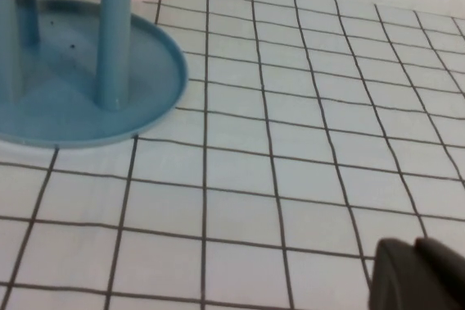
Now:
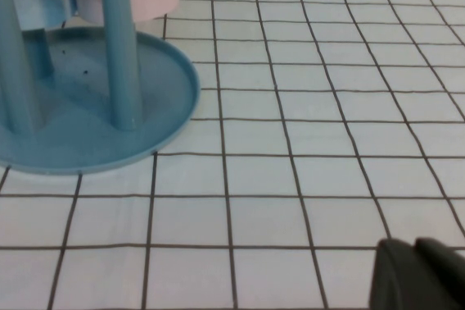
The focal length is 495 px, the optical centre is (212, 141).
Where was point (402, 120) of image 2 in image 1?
[381, 135]
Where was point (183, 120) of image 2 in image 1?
[168, 107]
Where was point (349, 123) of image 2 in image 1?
[330, 131]
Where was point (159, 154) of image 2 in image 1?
[139, 138]
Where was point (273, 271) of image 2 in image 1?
[243, 266]
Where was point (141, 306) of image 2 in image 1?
[107, 288]
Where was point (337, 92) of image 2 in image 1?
[322, 99]
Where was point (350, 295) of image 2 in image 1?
[317, 298]
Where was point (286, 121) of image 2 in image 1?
[270, 122]
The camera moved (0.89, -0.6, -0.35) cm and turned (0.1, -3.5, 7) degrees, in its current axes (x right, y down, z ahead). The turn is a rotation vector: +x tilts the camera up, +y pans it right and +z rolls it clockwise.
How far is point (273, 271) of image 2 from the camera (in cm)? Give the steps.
In image 1: (243, 266)
Lens distortion: small
Corrected for the turn = (243, 266) rotated by (-0.1, 3.5, -7) degrees = (289, 261)
Disparity in x = 289 - 273 = 16 px
Pixels from centre = 289 - 212 = 77 px
Depth = (focal length * move right - pixels from centre * move ahead) / disparity = (495 * 0.89 - 77 * (-0.35)) / 16 = (440.55 - (-26.95)) / 16 = 467.5 / 16 = 29.2 cm
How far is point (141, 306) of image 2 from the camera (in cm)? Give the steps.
In image 1: (107, 288)
Lens distortion: small
Corrected for the turn = (107, 288) rotated by (-0.1, 3.5, -7) degrees = (157, 297)
Disparity in x = 157 - 141 = 16 px
Pixels from centre = 157 - 212 = -55 px
Depth = (focal length * move right - pixels from centre * move ahead) / disparity = (495 * 0.89 - (-55) * (-0.35)) / 16 = (440.55 - 19.25) / 16 = 421.3 / 16 = 26.3 cm
